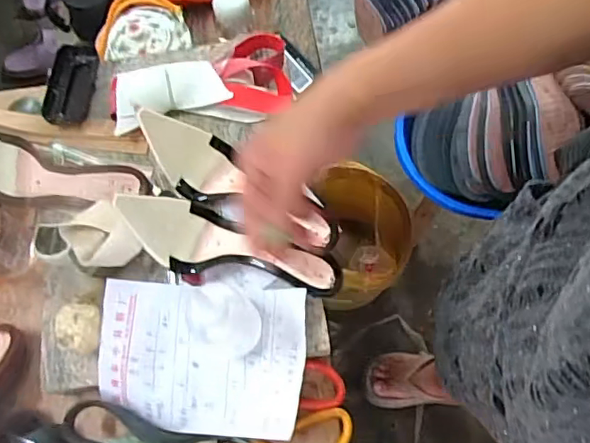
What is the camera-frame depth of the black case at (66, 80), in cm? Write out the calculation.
Edges: (79, 44), (61, 125)
True size parallel to the image plane ≈ 10.3 cm
Size in pixels = sqrt((79 - 61)^2 + (125 - 44)^2) = 83 px
Focal length ≈ 540 px
Distance = focal length * true size / size in pixels = 540 * 10.3 / 83 = 67.0 cm
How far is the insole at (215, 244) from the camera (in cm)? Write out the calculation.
Edges: (112, 204), (332, 294)
True size parallel to the image plane ≈ 24.2 cm
Size in pixels = sqrt((332 - 112)^2 + (294 - 204)^2) = 238 px
Distance = focal length * true size / size in pixels = 540 * 24.2 / 238 = 54.9 cm
